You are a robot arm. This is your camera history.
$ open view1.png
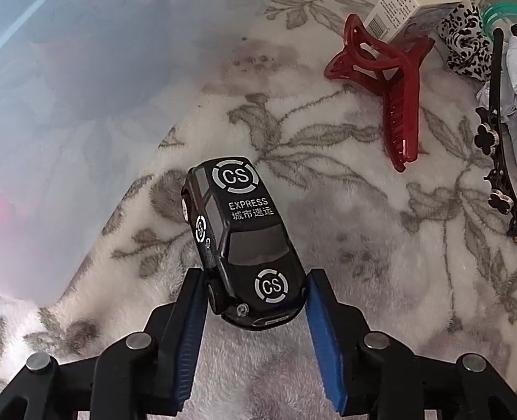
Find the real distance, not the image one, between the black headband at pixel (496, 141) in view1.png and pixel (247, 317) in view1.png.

14.5 cm

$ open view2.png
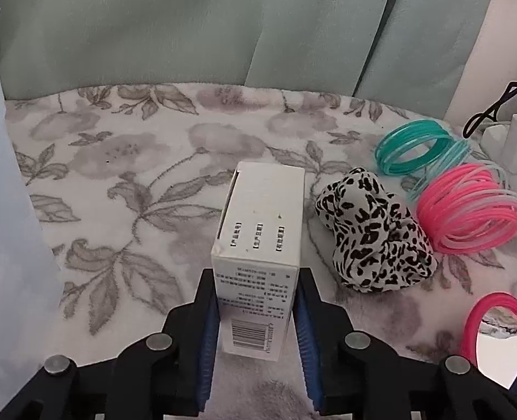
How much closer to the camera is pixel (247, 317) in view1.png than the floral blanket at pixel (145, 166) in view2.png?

11.8 cm

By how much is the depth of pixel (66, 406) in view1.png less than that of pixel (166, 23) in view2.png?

18.8 cm

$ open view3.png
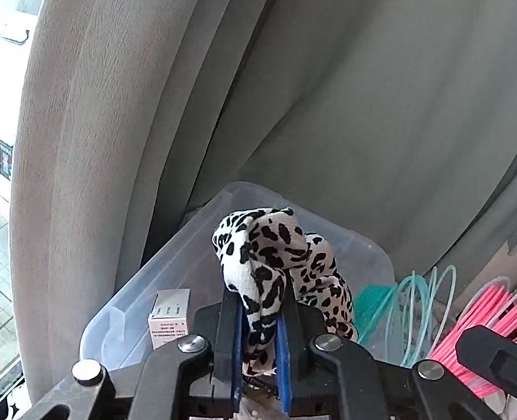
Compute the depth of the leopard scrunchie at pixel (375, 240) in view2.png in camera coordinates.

13.9 cm

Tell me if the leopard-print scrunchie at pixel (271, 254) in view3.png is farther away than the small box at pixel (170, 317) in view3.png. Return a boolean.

False

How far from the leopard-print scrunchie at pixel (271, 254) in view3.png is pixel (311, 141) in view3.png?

42.5 cm

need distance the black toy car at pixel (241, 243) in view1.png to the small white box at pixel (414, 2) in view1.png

15.8 cm

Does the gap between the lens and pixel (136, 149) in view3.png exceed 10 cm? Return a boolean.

True

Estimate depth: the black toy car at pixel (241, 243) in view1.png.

11.1 cm

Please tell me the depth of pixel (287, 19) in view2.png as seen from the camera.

23.8 cm

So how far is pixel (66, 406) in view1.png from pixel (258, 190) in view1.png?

9.4 cm

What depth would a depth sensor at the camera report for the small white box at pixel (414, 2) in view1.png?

14.5 cm

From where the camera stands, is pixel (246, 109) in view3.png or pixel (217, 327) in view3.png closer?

Pixel (217, 327) in view3.png

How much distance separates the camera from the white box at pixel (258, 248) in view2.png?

9.1 cm

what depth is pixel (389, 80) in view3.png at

42.7 cm

